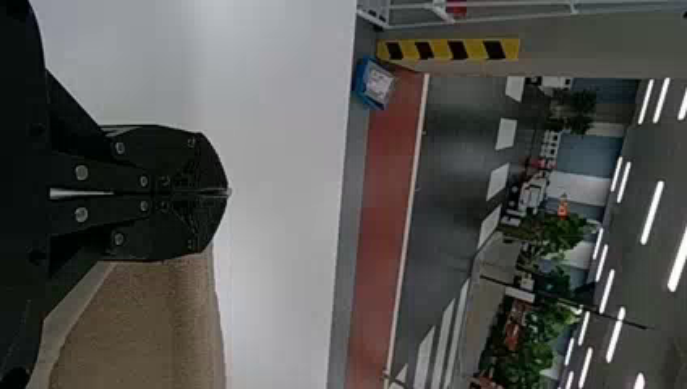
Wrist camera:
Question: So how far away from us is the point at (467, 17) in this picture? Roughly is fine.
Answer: Close to 6 feet.

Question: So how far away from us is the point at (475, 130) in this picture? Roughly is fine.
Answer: Close to 15 feet.

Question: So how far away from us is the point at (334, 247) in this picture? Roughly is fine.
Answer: Close to 2 feet.

